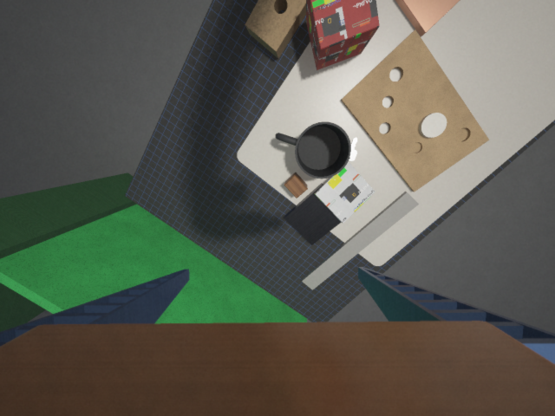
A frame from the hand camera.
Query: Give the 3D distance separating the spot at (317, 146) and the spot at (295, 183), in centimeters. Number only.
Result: 7.9
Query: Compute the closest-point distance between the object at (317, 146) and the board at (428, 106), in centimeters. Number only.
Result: 3.5
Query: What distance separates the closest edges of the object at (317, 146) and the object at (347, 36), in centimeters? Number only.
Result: 8.2
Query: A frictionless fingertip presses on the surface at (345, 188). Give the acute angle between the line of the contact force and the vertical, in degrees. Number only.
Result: 17
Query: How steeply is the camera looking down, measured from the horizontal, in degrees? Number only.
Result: 70
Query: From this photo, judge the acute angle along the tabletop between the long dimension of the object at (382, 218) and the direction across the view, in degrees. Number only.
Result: 49
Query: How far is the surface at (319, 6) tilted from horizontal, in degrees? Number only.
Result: 0
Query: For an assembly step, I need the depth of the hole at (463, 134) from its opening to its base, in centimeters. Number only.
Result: 0.5
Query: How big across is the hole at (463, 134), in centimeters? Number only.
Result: 2.2
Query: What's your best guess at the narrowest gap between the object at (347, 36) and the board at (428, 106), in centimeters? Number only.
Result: 3.0
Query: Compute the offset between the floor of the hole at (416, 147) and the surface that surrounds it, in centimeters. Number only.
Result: 0.4
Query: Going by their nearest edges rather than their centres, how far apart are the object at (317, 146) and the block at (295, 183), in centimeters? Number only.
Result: 1.8
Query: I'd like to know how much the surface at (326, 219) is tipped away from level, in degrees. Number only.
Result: 0
